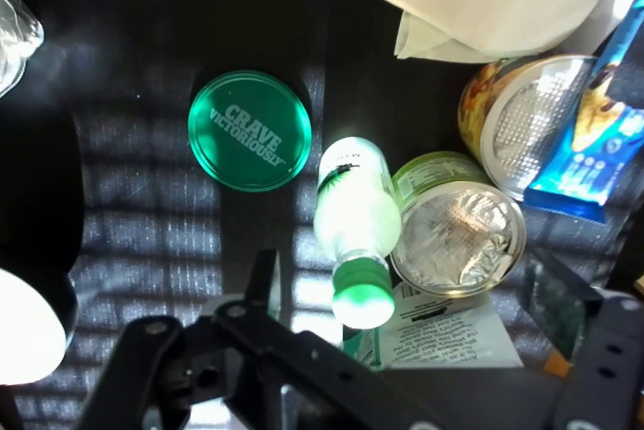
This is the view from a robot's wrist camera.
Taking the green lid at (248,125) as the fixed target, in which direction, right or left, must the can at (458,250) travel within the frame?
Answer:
left
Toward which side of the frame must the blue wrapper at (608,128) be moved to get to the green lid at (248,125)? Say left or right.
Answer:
left
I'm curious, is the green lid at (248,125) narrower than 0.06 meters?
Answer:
no
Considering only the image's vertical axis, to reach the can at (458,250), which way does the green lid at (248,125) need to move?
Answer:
down
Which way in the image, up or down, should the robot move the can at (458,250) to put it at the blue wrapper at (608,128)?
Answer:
up
